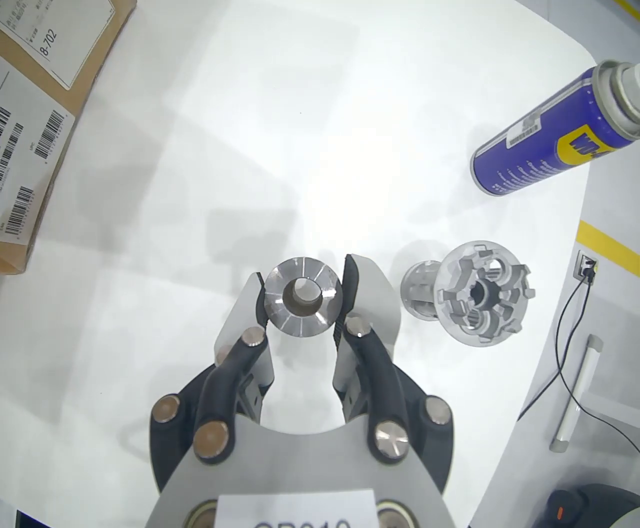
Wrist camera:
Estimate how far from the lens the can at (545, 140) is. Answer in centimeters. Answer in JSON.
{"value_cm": 12.4}
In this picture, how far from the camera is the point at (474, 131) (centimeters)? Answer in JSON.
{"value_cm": 18.5}
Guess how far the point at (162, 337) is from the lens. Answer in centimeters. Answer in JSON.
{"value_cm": 16.9}
